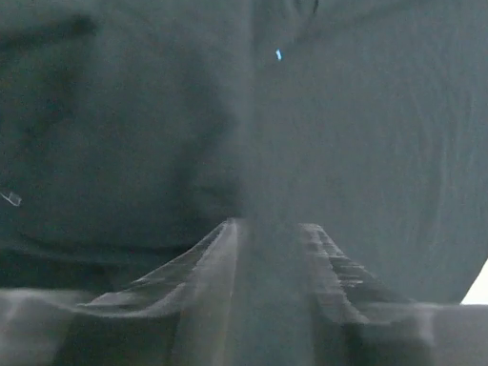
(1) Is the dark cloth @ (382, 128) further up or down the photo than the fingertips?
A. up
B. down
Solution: A
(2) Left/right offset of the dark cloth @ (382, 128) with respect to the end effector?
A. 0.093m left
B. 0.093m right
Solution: B
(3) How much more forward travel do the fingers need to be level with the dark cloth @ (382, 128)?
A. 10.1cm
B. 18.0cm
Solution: B
